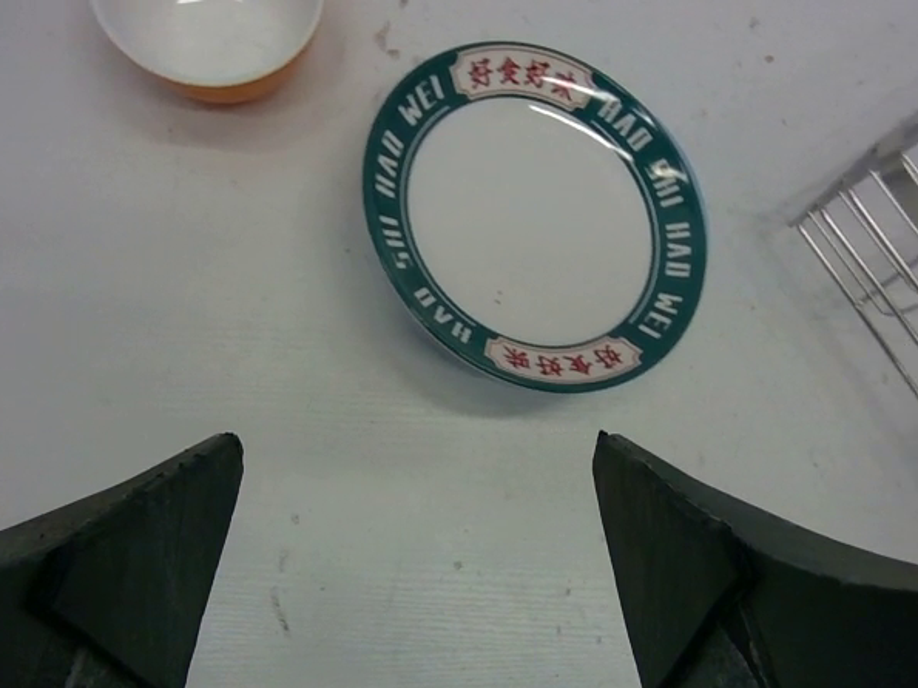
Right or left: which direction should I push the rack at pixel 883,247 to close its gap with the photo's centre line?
left
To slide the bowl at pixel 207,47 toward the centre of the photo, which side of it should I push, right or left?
left
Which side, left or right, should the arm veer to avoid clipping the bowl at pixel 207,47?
right
